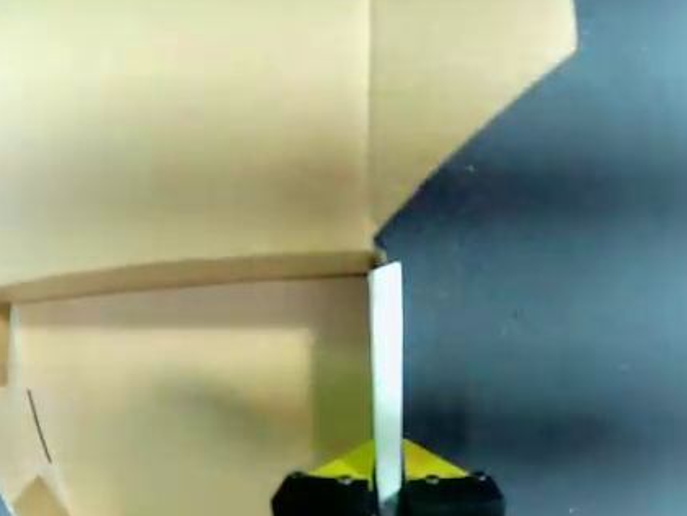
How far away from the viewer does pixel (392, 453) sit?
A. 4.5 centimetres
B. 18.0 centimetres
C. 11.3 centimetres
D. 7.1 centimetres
D.
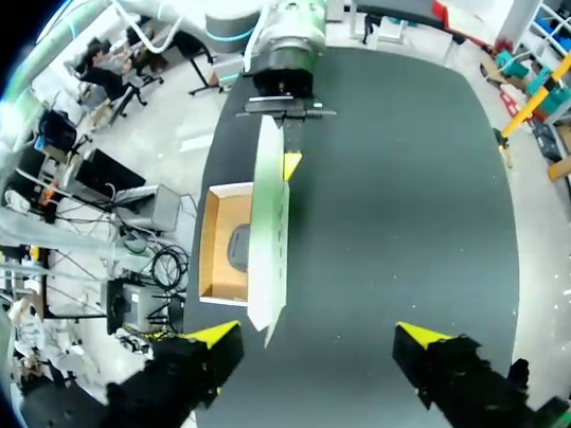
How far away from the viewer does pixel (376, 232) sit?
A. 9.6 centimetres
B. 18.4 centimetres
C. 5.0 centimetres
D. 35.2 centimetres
D.
